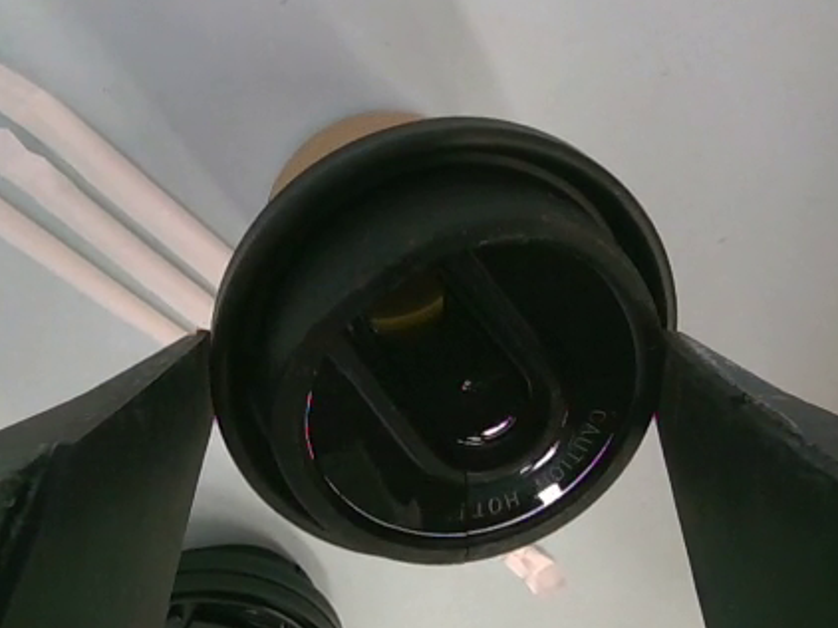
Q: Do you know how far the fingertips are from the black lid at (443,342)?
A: Roughly 12mm.
